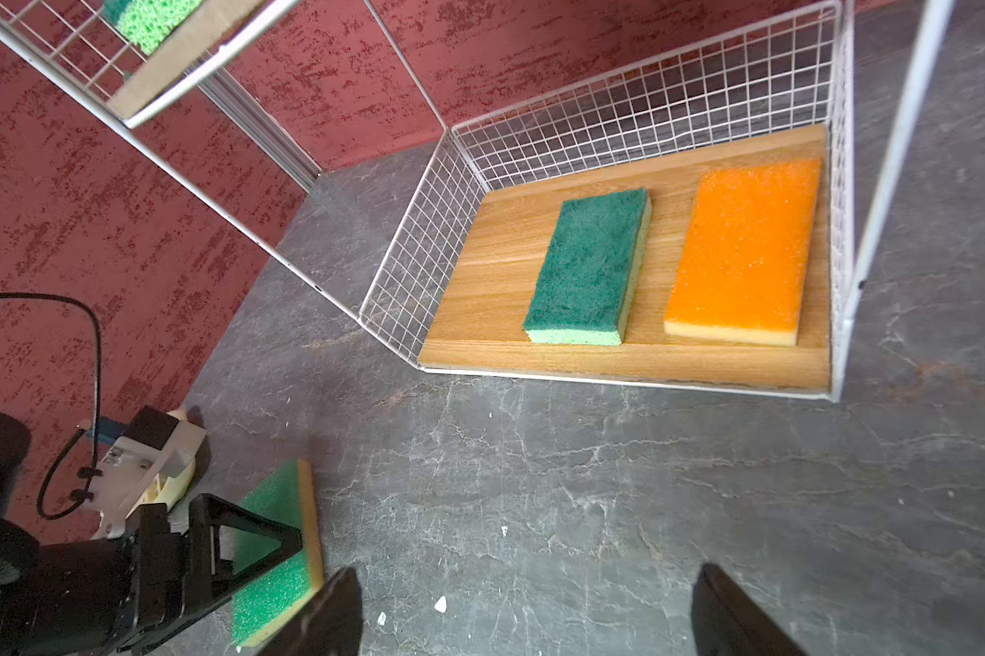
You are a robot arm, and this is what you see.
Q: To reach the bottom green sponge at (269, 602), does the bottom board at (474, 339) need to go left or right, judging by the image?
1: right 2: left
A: 2
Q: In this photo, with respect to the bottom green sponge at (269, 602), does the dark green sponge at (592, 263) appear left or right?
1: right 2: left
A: 1
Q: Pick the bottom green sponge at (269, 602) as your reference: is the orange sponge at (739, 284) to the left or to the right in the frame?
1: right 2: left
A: 1
